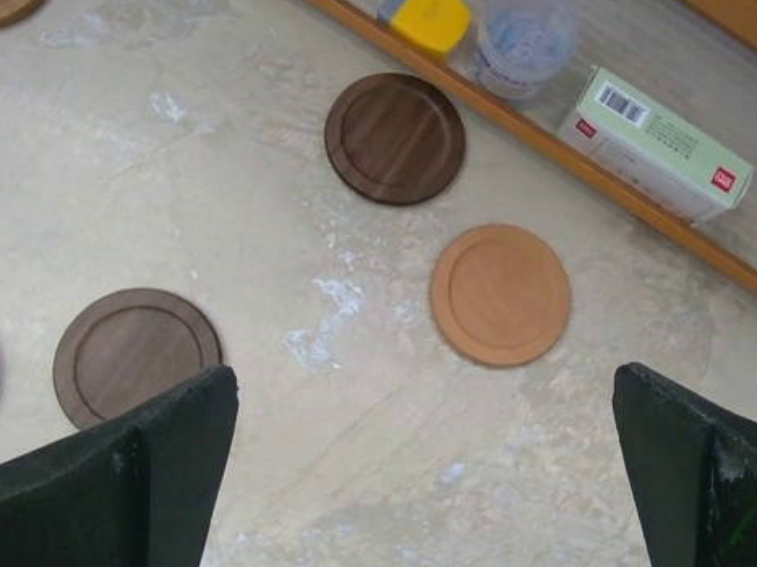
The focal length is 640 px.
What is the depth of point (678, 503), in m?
0.111
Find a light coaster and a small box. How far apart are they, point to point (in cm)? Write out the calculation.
Light coaster: at (501, 294), depth: about 40.0 cm
Small box: at (654, 141), depth: about 37.7 cm
Difference across the image: about 12.6 cm
Depth difference = 40.0 - 37.7 = 2.3 cm
Distance = sqrt(difference across the image^2 + depth difference^2) = sqrt(12.6^2 + 2.3^2) = 12.8 cm
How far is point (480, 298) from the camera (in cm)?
39.7
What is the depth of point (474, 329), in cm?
39.3
